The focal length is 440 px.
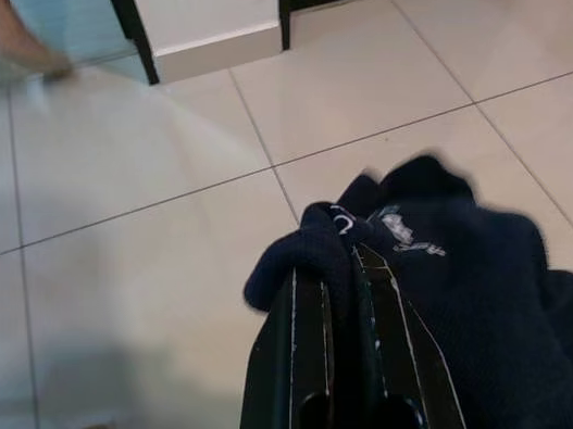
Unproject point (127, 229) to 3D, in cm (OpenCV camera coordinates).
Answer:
(-32.1, 3.0, 91.4)

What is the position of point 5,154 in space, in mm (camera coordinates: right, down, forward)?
(-615, -132, 993)

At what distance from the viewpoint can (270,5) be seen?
102.3 cm

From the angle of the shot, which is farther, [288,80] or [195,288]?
[288,80]

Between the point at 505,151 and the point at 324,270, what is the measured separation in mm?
1039

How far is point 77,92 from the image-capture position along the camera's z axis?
1.077 metres

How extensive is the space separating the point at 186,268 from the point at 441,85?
75.4cm

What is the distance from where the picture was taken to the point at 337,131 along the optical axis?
101.1 cm

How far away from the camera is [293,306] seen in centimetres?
7.8

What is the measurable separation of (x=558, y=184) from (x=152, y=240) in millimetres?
877

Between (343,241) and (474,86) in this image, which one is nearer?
(343,241)

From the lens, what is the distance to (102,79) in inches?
43.20

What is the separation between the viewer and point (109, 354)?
827 millimetres

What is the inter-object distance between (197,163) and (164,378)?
0.443 metres

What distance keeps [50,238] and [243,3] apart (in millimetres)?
653

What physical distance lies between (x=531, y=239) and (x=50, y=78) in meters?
1.220

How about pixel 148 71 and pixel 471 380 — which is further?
pixel 148 71

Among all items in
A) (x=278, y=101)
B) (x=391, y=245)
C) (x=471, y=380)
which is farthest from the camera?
(x=278, y=101)

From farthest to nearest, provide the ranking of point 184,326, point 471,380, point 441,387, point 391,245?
1. point 184,326
2. point 391,245
3. point 471,380
4. point 441,387

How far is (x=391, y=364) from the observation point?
69 millimetres

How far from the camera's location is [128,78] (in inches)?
43.33

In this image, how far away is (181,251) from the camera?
89.3 cm

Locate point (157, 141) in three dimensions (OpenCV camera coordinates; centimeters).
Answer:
(-29.1, -16.6, 100.9)
